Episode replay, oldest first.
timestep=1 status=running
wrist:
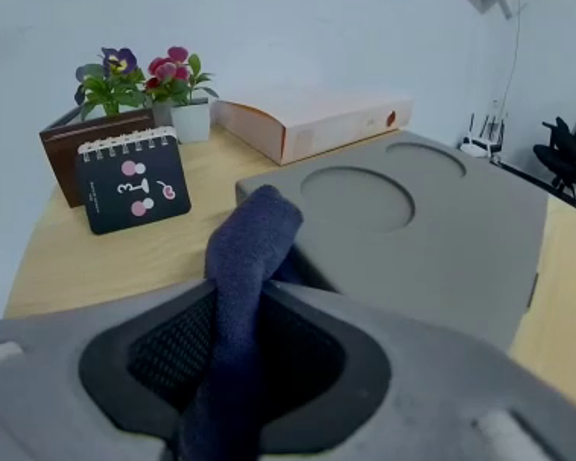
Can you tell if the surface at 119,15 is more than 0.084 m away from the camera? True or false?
True

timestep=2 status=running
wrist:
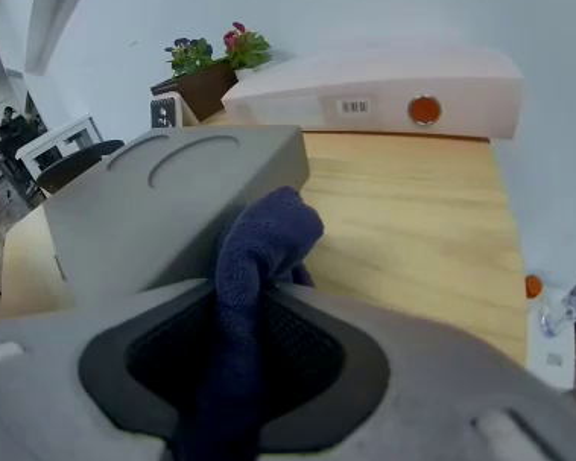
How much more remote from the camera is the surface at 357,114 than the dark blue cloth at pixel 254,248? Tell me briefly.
0.103 m, approximately.

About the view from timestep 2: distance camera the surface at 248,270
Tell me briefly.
Maybe 0.102 m.

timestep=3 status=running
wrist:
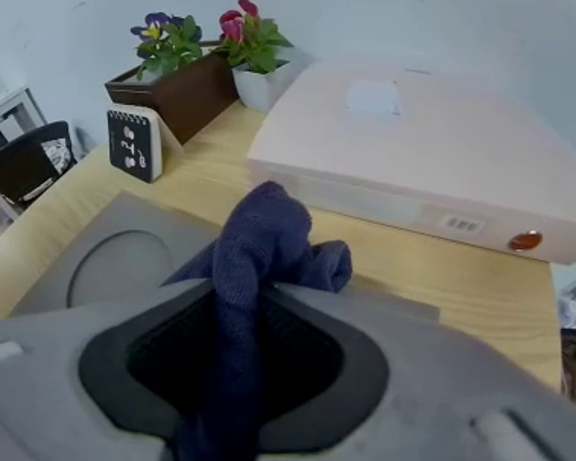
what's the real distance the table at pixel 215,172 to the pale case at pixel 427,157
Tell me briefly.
Around 0.208 m.

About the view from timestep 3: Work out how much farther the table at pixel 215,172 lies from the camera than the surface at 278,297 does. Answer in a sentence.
The table at pixel 215,172 is farther by 0.148 m.

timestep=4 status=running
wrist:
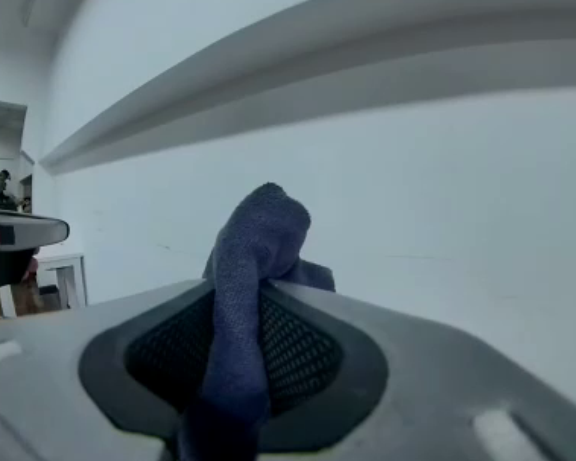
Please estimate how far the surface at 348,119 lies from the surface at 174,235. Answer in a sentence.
The distance is about 0.617 m.

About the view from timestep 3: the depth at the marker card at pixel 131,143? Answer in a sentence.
It's roughly 0.219 m from the lens.

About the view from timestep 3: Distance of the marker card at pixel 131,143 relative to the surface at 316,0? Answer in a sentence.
I'd say 0.323 m.

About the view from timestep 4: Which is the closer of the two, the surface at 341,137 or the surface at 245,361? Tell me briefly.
Should be the surface at 245,361.

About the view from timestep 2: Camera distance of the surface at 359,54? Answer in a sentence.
I'd estimate 0.260 m.

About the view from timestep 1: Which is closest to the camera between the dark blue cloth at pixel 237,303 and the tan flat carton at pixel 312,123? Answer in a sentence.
That would be the dark blue cloth.

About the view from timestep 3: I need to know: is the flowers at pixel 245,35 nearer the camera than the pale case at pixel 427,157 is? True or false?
False

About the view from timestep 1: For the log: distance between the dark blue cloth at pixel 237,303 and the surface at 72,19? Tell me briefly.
Somewhere around 0.469 m.

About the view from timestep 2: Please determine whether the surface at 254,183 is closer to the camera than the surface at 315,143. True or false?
True

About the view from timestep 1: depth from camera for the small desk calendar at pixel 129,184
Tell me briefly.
0.176 m.

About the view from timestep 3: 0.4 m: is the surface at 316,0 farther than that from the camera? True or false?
False

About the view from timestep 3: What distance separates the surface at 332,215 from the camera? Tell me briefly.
Close to 0.208 m.

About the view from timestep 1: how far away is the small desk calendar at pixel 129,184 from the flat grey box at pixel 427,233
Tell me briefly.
Somewhere around 0.235 m.

